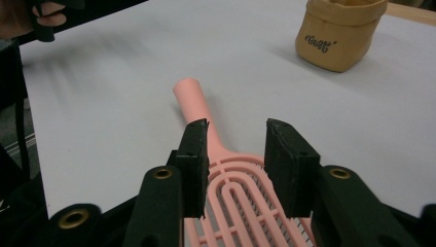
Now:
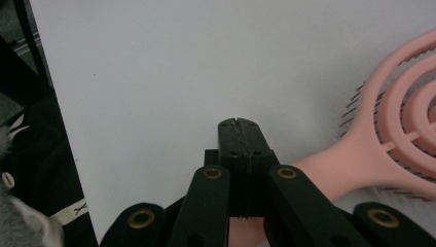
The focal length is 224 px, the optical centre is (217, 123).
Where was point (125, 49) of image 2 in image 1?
[92, 133]
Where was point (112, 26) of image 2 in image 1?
[85, 120]
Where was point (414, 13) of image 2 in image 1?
[260, 96]
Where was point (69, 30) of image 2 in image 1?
[56, 126]
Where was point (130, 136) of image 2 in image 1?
[87, 184]
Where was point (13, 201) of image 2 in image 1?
out of view
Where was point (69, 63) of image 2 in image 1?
[52, 145]
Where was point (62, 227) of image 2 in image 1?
out of view
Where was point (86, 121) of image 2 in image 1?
[59, 180]
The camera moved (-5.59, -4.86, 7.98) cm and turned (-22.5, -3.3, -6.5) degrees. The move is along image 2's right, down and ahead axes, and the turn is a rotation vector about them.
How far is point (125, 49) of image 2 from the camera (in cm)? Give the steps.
Match in image 1: (92, 133)
Lens distortion: small
Without the rotation = (92, 133) rotated by (22.5, 3.3, 6.5) degrees = (105, 28)
Parallax in y = 28 - 49 = -21 px
Pixels from centre = 28 - 123 = -95 px
Depth = (focal length × move down - pixels from centre × move ahead) / parallax = (224 × (-4.86) - (-95) × 7.98) / (-21) = (-1088.64 - (-758.1)) / (-21) = -330.54 / (-21) = 15.7 cm
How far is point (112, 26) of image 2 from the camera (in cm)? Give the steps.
Match in image 1: (85, 120)
Lens distortion: small
Without the rotation = (85, 120) rotated by (22.5, 3.3, 6.5) degrees = (96, 13)
Parallax in x = 96 - 112 = -16 px
Pixels from centre = 96 - 217 = -121 px
Depth = (focal length × move right - pixels from centre × move ahead) / parallax = (224 × (-5.59) - (-121) × 7.98) / (-16) = (-1252.16 - (-965.58)) / (-16) = -286.58 / (-16) = 17.9 cm
